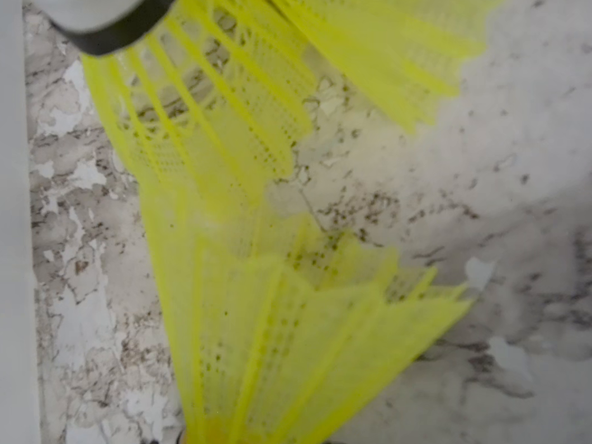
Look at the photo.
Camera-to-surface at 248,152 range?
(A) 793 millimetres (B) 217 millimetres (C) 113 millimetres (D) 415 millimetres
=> (C)
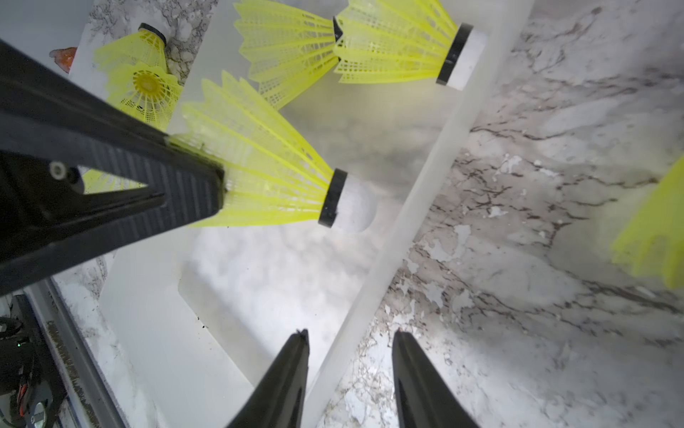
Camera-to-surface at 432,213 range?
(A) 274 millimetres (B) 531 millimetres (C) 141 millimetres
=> (C)
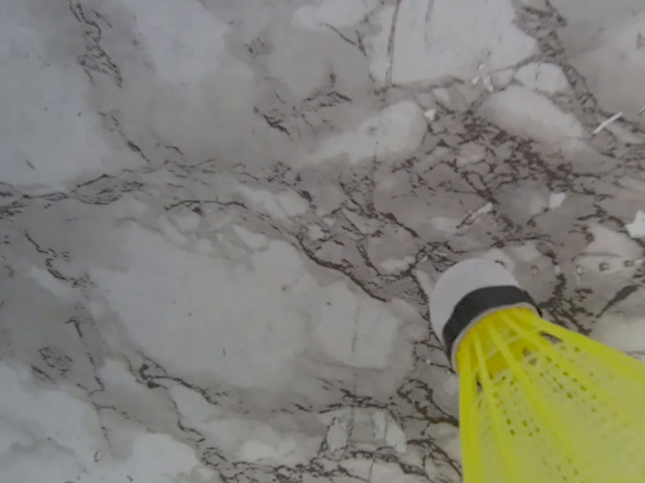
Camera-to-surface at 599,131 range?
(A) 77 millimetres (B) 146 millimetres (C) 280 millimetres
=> (B)
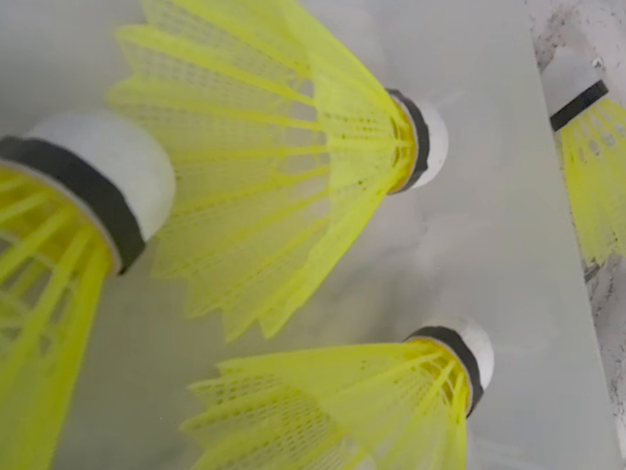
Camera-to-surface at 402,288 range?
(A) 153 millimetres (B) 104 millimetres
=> (A)
